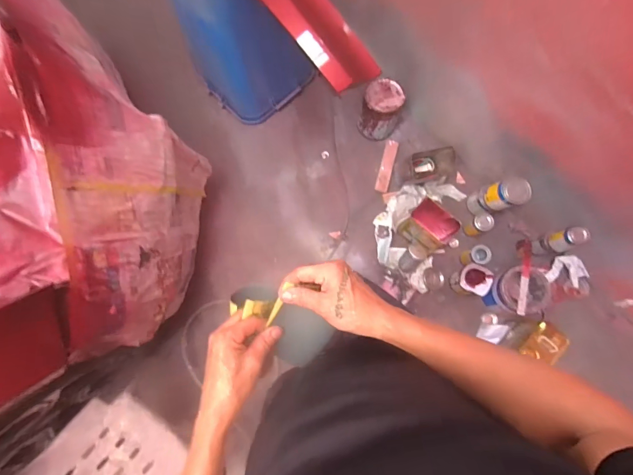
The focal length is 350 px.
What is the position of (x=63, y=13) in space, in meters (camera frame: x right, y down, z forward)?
(-0.700, -0.621, 0.965)

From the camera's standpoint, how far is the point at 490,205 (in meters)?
1.317

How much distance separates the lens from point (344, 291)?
1.357 ft

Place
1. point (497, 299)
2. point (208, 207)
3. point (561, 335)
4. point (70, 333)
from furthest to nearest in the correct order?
point (208, 207)
point (497, 299)
point (561, 335)
point (70, 333)

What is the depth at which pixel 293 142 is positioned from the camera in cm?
148.3

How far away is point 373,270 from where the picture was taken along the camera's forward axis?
1417 millimetres

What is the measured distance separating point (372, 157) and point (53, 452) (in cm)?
142.6

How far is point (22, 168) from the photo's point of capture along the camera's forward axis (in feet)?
2.144

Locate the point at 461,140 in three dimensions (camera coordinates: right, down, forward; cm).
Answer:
(58.1, -38.9, 140.0)

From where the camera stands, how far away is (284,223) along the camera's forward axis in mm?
1437

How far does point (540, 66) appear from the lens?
3.365 ft

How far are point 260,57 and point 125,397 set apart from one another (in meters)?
1.119

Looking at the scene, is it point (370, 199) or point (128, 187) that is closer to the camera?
point (128, 187)

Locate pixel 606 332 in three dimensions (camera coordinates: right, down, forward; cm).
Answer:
(111.6, 36.5, 134.3)

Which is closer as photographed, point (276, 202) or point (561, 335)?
point (561, 335)

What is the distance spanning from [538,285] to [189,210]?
4.055 ft

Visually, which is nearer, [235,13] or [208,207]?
[235,13]

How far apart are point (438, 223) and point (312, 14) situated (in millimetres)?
839

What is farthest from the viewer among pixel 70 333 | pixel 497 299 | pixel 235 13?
pixel 497 299

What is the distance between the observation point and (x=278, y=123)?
1.477m

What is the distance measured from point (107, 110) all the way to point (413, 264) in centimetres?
108.7

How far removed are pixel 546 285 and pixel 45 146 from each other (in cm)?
147.9

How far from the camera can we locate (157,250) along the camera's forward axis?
91.4cm
